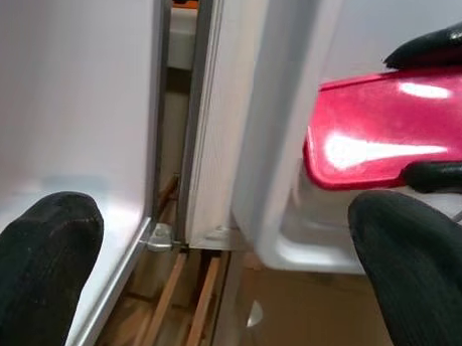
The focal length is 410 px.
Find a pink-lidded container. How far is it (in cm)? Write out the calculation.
Pixel: (375, 124)
Edge pixels: (387, 74), (402, 168)
Span in pixels = sqrt((402 - 387)^2 + (168 - 74)^2) = 95 px
Physical span: about 5.6 cm
Depth = focal length * physical span / span in pixels = 410 * 5.6 / 95 = 24.2 cm
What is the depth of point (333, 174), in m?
0.232
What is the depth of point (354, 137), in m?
0.232
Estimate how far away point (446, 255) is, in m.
0.069
